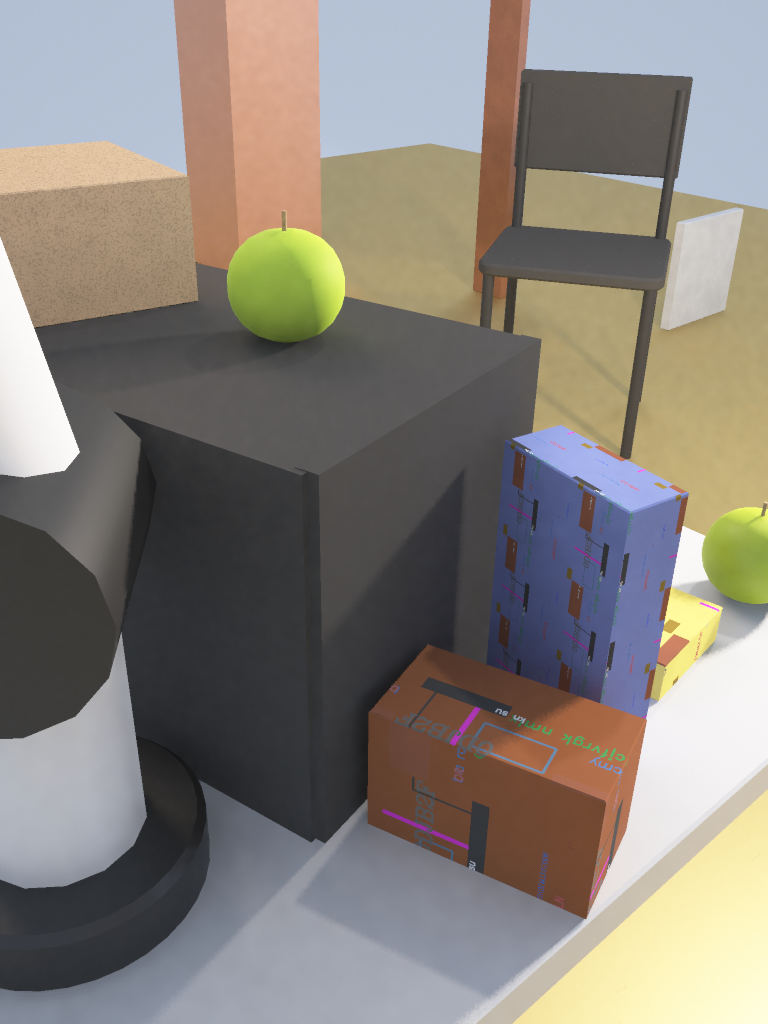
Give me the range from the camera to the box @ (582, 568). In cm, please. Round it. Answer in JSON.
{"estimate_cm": 50}
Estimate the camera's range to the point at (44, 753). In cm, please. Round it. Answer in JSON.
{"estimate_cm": 40}
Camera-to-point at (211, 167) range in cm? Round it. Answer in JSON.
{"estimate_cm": 372}
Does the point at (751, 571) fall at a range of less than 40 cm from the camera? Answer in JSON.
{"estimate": false}
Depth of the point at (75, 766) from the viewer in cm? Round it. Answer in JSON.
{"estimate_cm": 41}
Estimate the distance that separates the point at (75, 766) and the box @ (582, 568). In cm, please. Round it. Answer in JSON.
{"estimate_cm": 25}
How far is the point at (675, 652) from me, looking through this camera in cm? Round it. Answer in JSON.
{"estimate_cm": 60}
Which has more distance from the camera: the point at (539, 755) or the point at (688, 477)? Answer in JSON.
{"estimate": "point at (688, 477)"}
